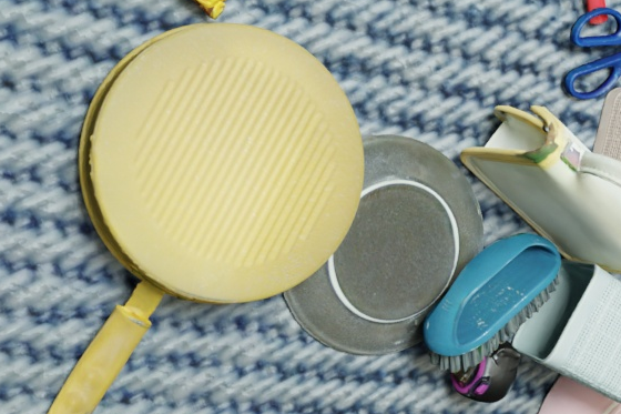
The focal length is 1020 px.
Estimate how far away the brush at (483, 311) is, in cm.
80.8
